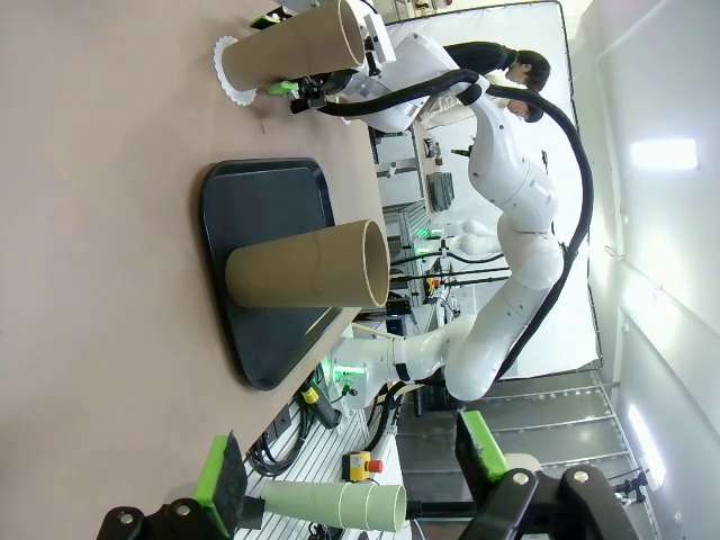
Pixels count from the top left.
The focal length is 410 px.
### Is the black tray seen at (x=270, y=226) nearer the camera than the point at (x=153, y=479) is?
nope

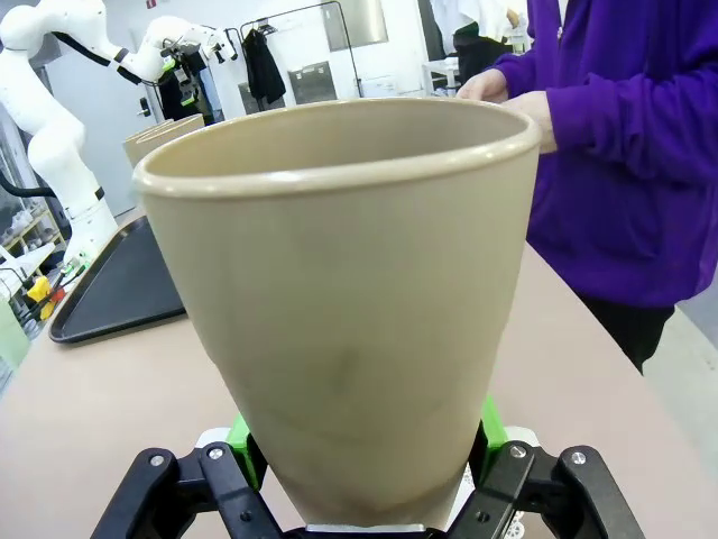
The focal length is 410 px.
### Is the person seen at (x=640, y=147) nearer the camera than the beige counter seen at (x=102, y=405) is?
nope

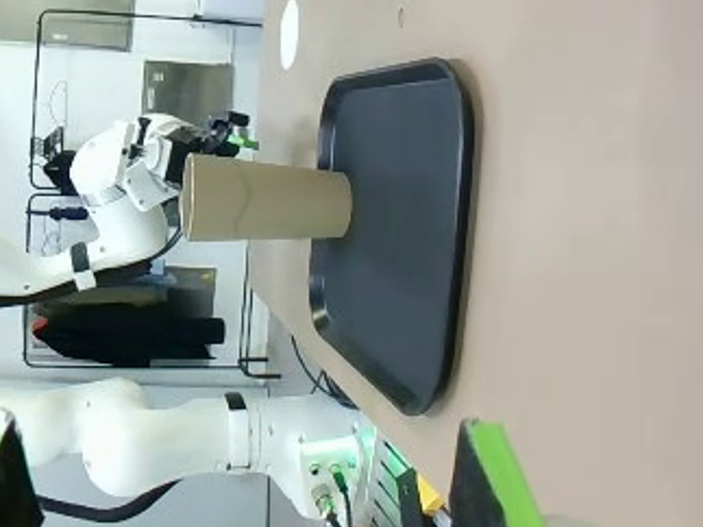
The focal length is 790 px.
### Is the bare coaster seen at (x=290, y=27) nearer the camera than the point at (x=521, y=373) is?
nope

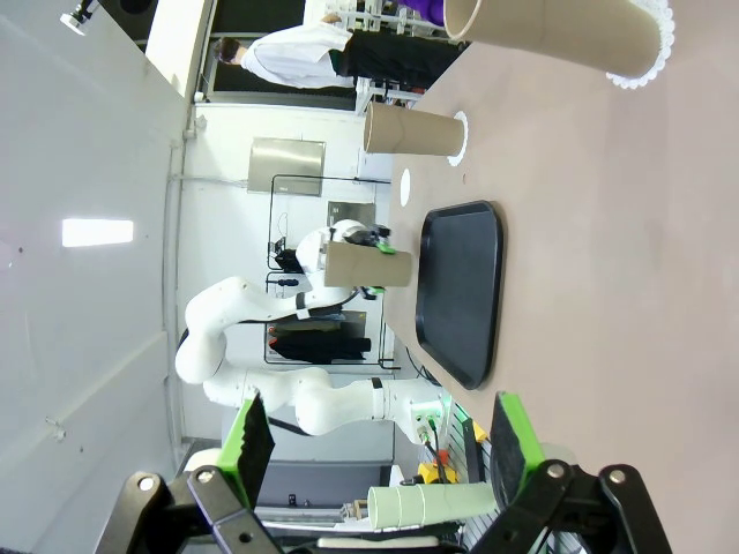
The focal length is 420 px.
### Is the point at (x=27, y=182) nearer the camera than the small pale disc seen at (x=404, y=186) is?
nope

